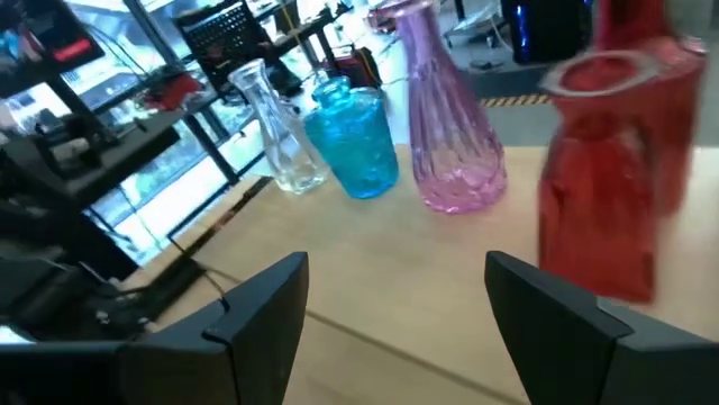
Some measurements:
Operator: The red vase at pixel column 612, row 169 is the target. How far do I shift sideways and vertically to align?
Robot: right: 8.8 centimetres, up: 1.7 centimetres
Operator: Range to the red vase at pixel column 612, row 169?
Robot: 14.6 centimetres
